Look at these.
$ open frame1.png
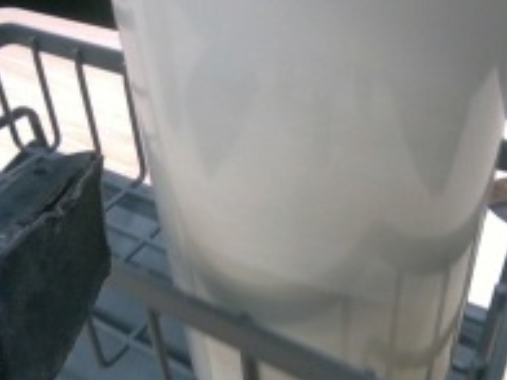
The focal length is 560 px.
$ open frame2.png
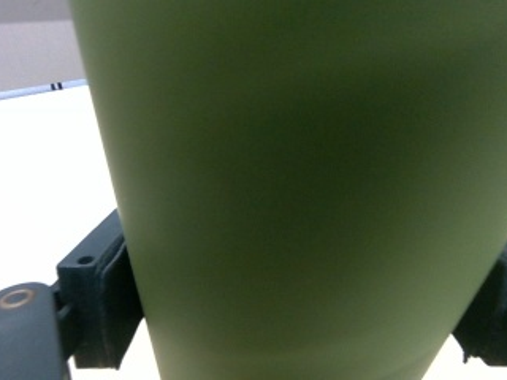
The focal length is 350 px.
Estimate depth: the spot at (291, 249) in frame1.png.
Roughly 102 millimetres
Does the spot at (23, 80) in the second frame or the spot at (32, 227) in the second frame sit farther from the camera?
The spot at (23, 80) in the second frame
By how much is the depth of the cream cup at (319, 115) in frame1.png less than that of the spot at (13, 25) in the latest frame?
1200 millimetres
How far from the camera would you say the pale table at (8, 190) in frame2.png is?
Roughly 227 millimetres
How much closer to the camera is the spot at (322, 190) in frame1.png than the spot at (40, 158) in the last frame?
171 millimetres
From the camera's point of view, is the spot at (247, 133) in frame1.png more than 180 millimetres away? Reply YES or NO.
NO
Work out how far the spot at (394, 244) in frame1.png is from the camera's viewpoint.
Roughly 101 millimetres
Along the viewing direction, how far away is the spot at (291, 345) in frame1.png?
Roughly 109 millimetres
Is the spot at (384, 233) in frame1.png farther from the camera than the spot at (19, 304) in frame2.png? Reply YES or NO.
YES
